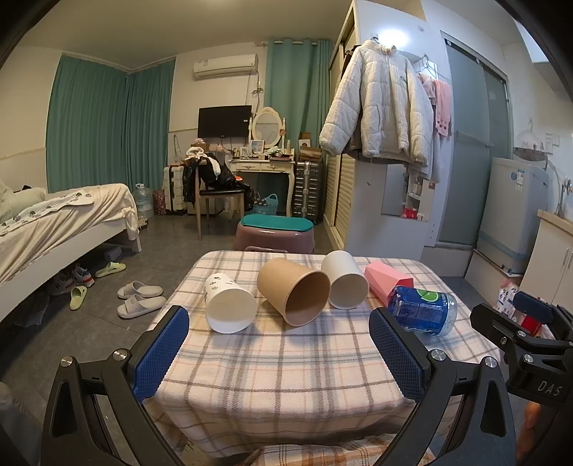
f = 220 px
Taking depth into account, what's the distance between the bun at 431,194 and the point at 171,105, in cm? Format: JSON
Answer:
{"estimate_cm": null}
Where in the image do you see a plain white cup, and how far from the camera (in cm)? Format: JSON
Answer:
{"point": [346, 285], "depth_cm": 33.9}
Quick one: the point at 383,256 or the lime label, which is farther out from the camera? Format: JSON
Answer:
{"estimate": "point at 383,256"}
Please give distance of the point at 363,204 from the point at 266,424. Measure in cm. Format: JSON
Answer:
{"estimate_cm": 130.0}
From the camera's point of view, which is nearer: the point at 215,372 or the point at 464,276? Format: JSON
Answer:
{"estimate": "point at 215,372"}
